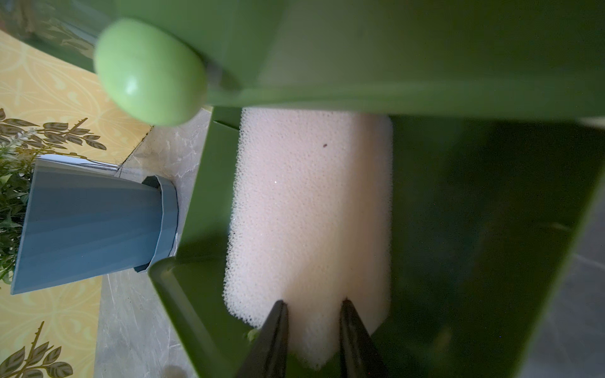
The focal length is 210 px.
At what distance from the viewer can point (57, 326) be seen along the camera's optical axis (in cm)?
44.4

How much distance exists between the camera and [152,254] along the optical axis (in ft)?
0.948

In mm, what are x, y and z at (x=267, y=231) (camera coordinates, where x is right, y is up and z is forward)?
(-20, -18, 102)

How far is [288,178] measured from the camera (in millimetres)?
103

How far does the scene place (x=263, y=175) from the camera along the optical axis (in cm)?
11.0

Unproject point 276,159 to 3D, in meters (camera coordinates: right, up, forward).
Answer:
(-0.016, 0.015, 0.108)

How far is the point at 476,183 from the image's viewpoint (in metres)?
0.104

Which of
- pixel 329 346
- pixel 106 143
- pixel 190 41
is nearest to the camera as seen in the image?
pixel 190 41

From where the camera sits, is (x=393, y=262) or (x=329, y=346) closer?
(x=329, y=346)

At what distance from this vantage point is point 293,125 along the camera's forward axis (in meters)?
0.105

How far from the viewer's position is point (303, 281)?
0.091 m

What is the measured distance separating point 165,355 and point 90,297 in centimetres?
38.2

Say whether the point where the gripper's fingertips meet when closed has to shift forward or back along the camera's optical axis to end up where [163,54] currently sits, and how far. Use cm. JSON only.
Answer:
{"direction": "back", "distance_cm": 4.4}

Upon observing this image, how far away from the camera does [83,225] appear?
225 mm

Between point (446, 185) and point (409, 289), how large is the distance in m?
0.056

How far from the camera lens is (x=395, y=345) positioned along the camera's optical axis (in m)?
0.117

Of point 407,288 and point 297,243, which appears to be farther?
point 407,288

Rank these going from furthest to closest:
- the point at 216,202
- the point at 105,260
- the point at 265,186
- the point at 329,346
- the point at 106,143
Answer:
the point at 106,143
the point at 105,260
the point at 216,202
the point at 265,186
the point at 329,346

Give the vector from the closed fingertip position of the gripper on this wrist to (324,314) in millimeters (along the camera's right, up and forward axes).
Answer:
(5, 4, -9)

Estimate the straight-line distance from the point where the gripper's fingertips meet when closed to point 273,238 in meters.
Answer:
0.034

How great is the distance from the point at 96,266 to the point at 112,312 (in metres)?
0.256

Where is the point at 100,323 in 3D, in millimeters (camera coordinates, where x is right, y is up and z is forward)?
(-442, -263, 447)

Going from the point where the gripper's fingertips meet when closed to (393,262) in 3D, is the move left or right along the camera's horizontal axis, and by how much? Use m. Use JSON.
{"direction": "right", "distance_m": 0.048}

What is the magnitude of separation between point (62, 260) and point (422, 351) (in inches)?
12.91

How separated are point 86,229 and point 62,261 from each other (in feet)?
0.108

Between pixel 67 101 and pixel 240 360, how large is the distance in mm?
513

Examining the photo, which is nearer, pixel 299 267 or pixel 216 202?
pixel 299 267
